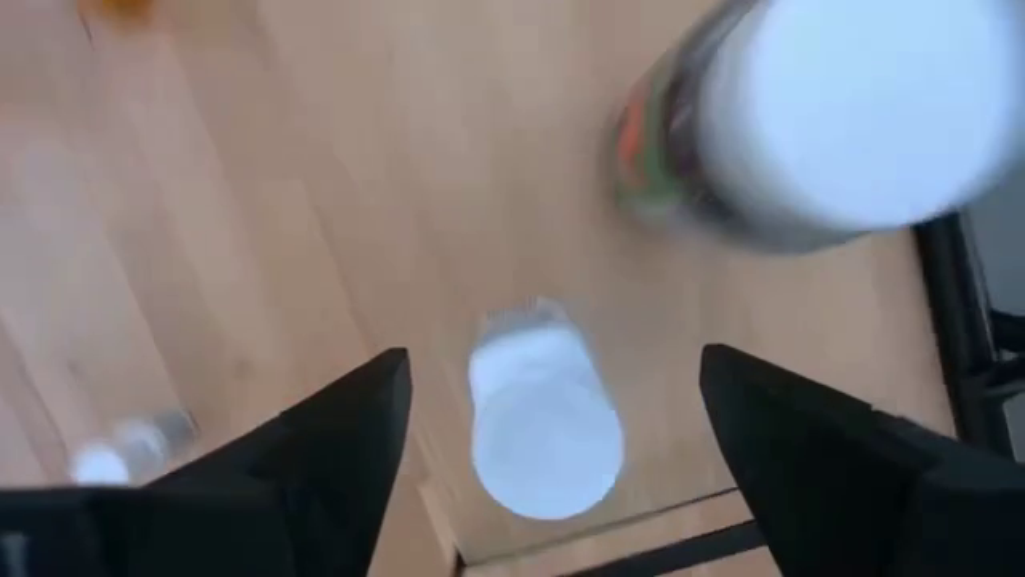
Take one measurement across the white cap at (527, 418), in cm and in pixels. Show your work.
Actual size ≈ 3.8 cm
Edge pixels: (472, 437), (605, 392)
Size in pixels = √((605 - 472)² + (437 - 392)²) = 140 px
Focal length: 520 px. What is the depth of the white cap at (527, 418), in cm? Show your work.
Depth = focal length × actual size / size in pixels = 520 × 3.8 / 140 = 14.1 cm
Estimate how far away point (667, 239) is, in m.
0.204
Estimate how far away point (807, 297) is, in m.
0.351
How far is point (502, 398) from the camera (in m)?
0.142
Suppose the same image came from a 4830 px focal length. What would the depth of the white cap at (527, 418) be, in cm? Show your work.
Depth = focal length × actual size / size in pixels = 4830 × 3.8 / 140 = 131.1 cm
